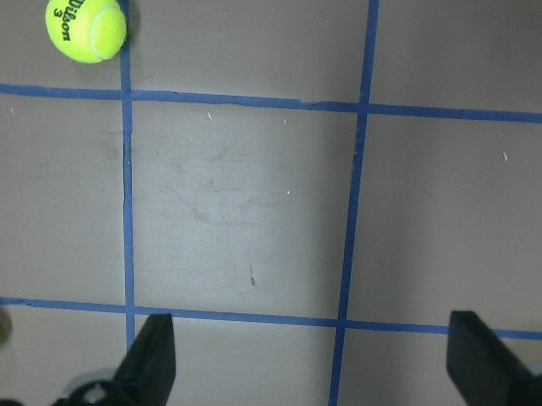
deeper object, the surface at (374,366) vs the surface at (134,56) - The surface at (374,366).
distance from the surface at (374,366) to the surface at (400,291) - 10 centimetres.
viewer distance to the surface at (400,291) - 50 centimetres.
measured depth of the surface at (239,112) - 46 centimetres.
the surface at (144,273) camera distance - 51 centimetres.
